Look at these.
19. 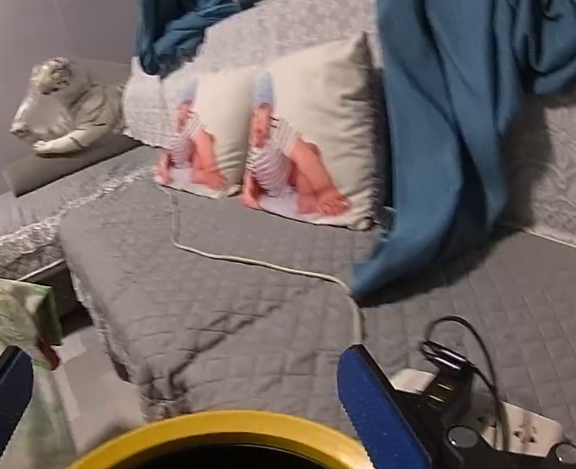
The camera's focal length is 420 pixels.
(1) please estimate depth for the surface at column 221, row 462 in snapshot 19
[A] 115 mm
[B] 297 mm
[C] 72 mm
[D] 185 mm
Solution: [B]
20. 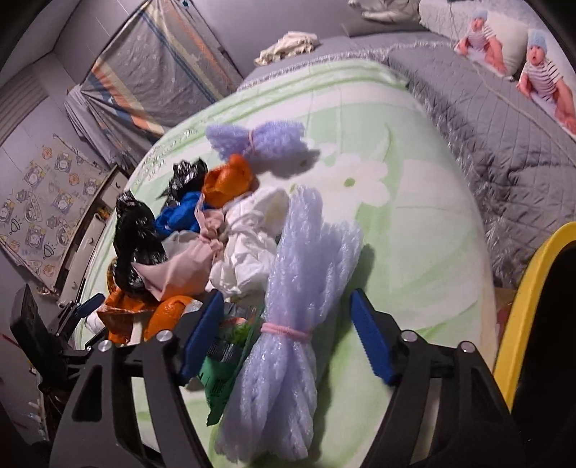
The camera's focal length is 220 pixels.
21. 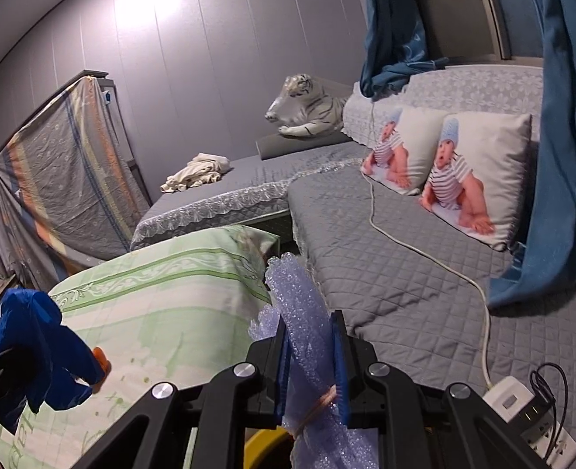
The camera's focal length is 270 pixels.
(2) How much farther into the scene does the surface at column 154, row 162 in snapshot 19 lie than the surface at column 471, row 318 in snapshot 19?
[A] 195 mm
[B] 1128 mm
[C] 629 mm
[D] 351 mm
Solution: [B]
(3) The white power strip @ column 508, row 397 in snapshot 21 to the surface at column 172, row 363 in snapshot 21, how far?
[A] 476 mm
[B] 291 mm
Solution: [A]
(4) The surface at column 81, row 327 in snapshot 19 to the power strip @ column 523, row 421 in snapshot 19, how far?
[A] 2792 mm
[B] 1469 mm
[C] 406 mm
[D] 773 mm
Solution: [B]
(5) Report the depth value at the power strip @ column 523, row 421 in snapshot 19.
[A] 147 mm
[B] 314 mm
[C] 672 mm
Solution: [B]
